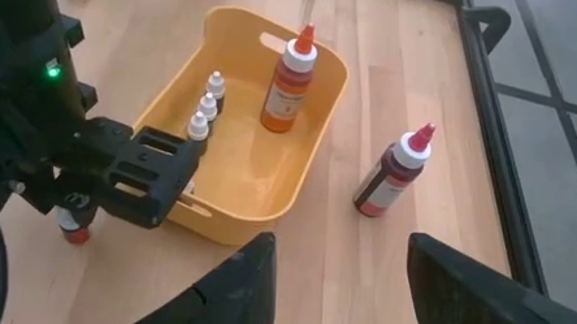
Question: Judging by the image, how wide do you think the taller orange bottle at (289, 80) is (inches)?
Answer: Around 1.3 inches across.

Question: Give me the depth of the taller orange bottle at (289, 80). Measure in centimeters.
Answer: The depth is 37.1 centimeters.

